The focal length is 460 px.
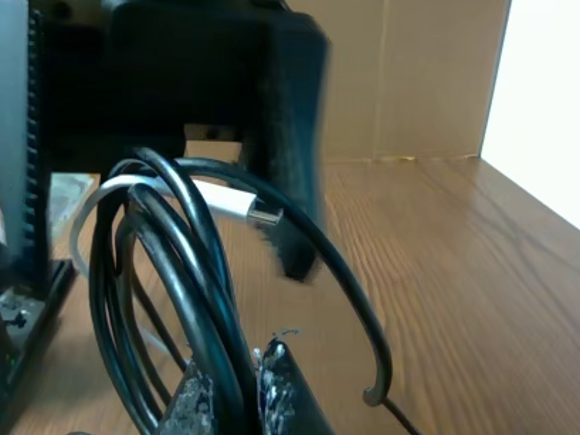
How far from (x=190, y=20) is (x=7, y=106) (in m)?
0.06

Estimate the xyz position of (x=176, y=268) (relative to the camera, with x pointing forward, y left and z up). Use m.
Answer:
(0.092, 0.023, -0.010)

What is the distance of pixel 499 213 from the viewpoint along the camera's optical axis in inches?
30.74

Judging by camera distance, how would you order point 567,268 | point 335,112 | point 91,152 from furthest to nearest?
point 335,112, point 567,268, point 91,152

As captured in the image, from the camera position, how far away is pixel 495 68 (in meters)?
0.92

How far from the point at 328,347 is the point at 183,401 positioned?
1.483ft

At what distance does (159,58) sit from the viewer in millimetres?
143

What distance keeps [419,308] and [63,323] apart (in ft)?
1.39

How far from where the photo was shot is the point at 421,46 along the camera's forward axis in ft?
2.91

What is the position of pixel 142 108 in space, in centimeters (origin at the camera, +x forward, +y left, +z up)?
(15.6, 5.2, 3.8)

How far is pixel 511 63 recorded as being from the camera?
89.3 centimetres

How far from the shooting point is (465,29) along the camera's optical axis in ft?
2.89

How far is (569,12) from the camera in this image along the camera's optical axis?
2.445 ft

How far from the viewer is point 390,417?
426 millimetres

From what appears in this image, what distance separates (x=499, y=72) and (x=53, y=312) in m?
0.88

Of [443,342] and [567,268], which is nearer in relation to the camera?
[443,342]

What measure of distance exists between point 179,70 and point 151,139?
1.10 inches

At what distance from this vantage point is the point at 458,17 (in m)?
0.87

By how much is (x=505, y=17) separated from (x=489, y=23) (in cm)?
2.7

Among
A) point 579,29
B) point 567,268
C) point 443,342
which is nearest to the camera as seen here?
point 443,342

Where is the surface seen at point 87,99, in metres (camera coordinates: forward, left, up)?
(0.147, 0.068, 0.040)

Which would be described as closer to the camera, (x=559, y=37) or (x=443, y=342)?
(x=443, y=342)

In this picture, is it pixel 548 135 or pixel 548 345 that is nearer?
pixel 548 345
